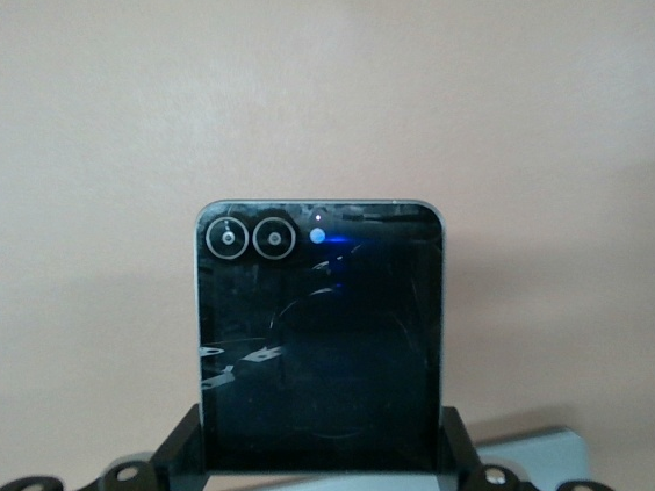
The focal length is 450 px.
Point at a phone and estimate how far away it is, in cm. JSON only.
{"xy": [321, 293], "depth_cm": 13.8}
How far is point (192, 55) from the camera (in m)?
0.28
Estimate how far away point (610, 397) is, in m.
0.32
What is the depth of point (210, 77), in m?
0.28
